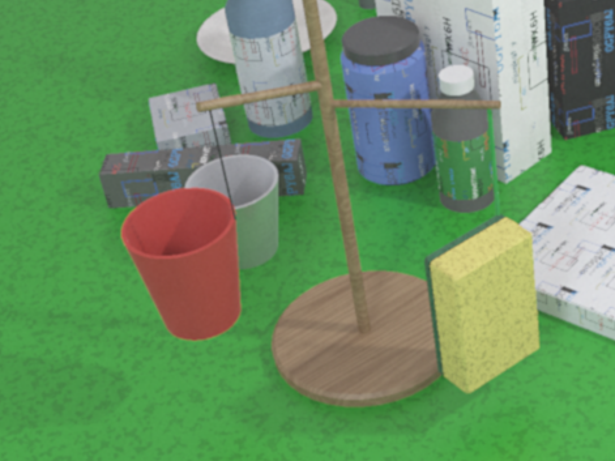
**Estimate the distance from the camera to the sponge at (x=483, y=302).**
95 cm

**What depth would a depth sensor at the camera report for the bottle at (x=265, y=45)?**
132 cm

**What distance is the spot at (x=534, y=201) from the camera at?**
123 cm

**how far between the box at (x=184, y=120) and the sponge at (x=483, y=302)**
53 cm

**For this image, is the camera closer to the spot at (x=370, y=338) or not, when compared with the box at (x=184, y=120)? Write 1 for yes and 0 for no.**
1

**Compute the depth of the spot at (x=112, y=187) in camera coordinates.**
131 cm

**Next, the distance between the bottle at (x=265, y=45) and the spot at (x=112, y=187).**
21 cm

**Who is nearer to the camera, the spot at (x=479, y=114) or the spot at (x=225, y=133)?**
the spot at (x=479, y=114)

